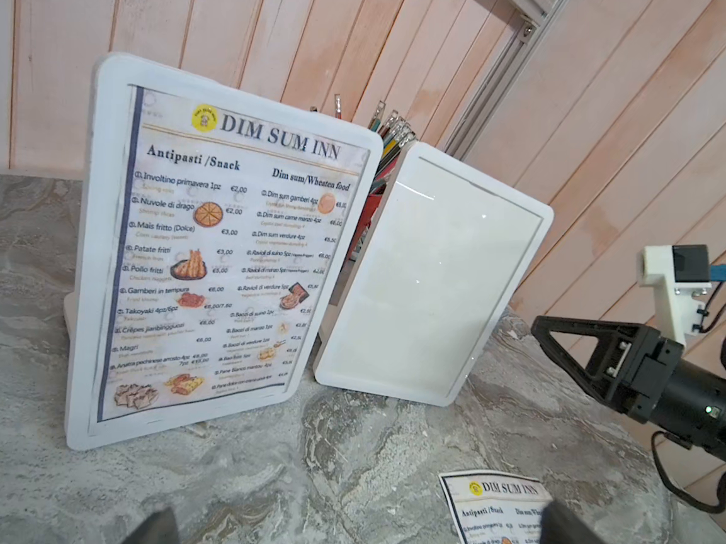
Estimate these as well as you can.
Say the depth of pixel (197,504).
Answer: Pixel (197,504) sits about 27.1 cm away.
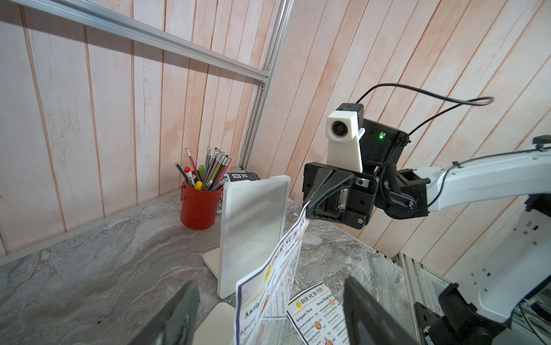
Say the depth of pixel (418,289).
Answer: Pixel (418,289) sits about 57.4 cm away.
